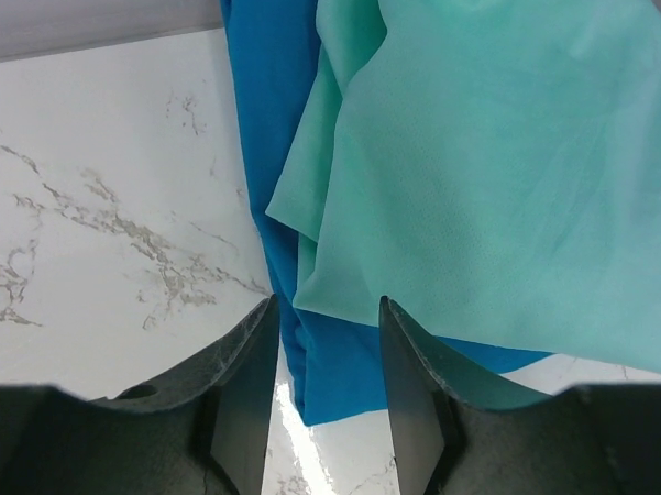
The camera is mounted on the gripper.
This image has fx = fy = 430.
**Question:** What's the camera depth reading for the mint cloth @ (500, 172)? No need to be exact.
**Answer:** Roughly 7 inches.

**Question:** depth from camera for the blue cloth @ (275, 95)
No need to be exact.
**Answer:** Approximately 7 inches.

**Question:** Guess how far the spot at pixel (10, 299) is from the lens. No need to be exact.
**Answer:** It's 7 inches away.

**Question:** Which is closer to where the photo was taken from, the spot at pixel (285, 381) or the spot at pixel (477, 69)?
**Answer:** Pretty sure it's the spot at pixel (477, 69).

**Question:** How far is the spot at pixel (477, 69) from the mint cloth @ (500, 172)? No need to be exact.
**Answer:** Straight line: 2 inches.

